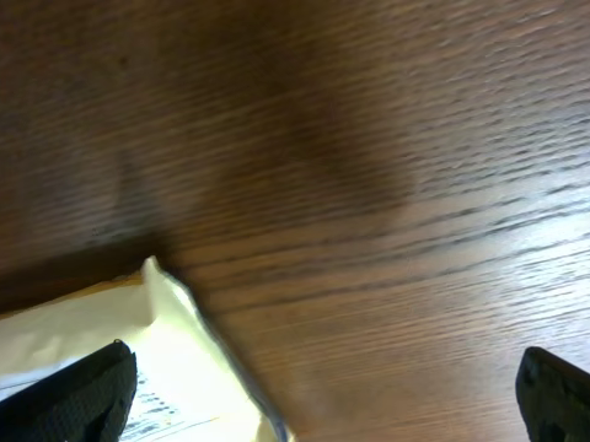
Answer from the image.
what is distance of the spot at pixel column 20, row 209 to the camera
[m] 0.132
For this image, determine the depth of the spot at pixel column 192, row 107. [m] 0.112
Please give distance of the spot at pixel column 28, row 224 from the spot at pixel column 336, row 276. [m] 0.101
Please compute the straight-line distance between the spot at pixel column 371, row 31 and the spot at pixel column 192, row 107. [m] 0.052
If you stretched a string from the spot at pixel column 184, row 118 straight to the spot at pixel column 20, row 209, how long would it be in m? 0.064
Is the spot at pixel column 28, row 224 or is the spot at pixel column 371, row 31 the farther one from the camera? spot at pixel column 28, row 224
